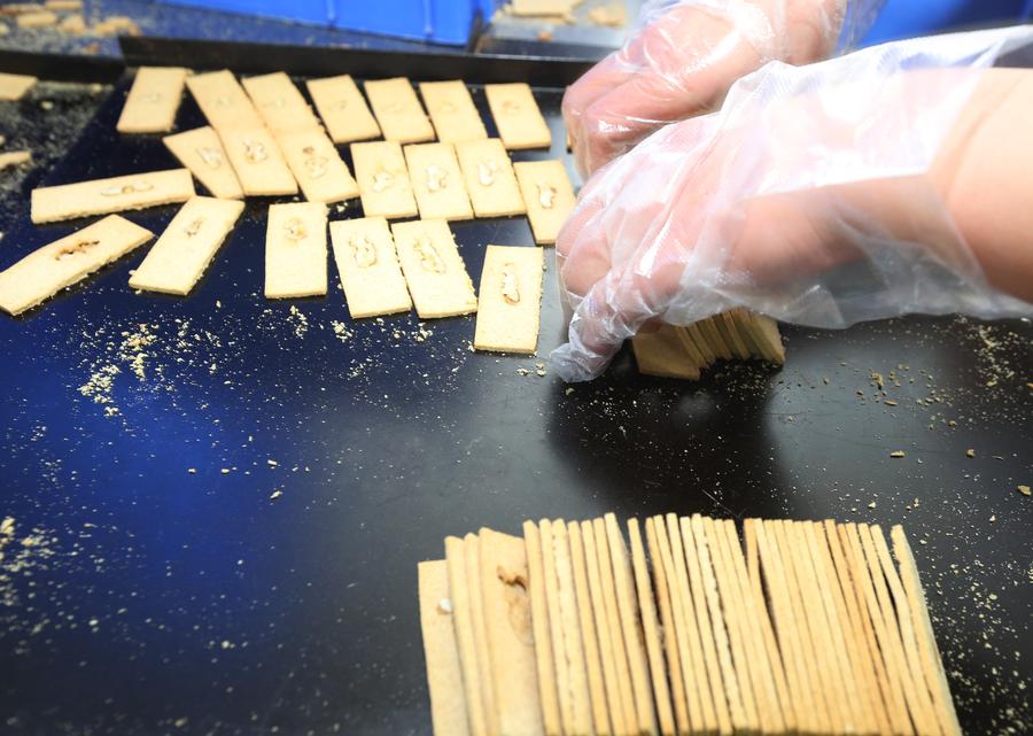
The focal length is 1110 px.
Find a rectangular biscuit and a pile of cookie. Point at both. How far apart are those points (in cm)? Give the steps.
Rectangular biscuit: at (111, 195), depth ≈ 48.5 cm
Pile of cookie: at (708, 343), depth ≈ 43.1 cm
Gap across the image ≈ 26.0 cm
Depth gap = 48.5 - 43.1 = 5.4 cm
Total distance = √(gap across the image² + depth gap²) = √(26.0² + 5.4²) = 26.6 cm
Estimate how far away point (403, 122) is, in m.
0.533
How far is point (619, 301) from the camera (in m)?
0.383
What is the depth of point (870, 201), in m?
0.338
